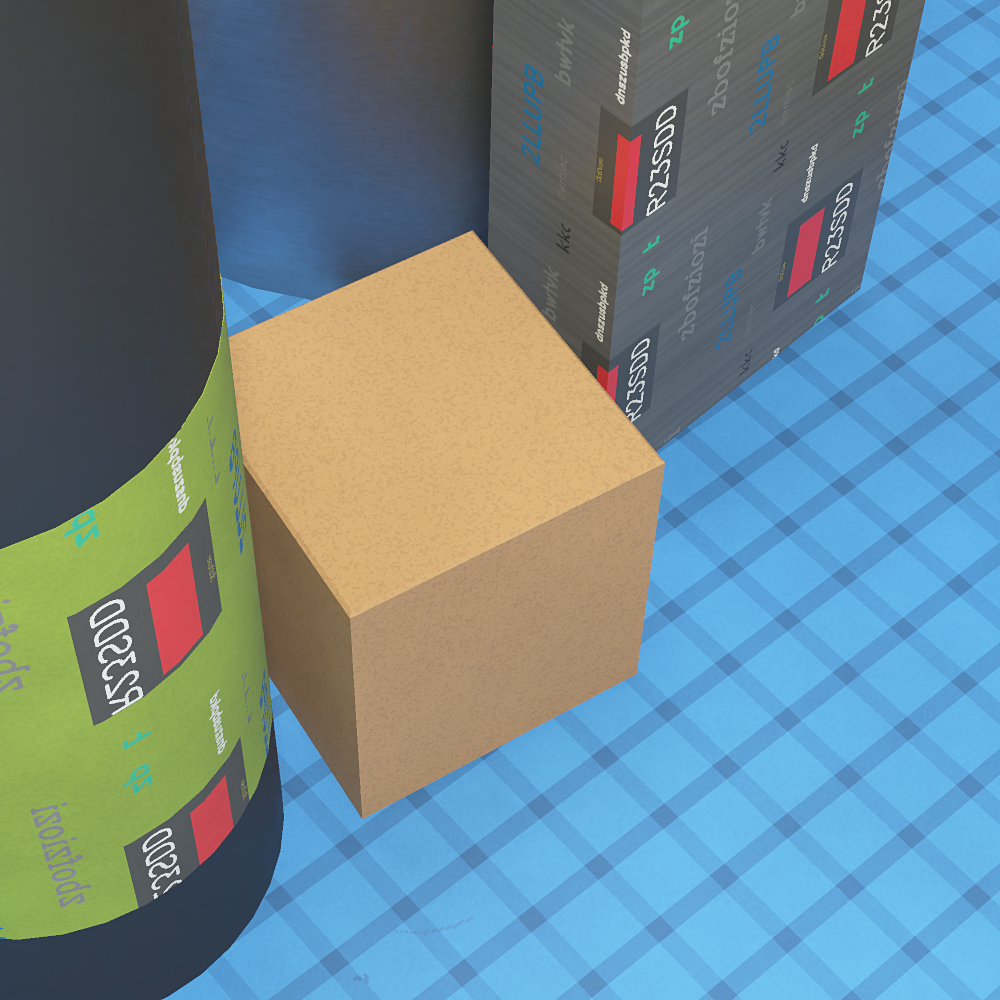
| the box at pixel [437, 518] distance from viewpoint | 403 millimeters |
| point [653, 661]–the box at pixel [437, 518] distance | 90 millimeters |
| distance camera to point [119, 833] | 372 millimeters |
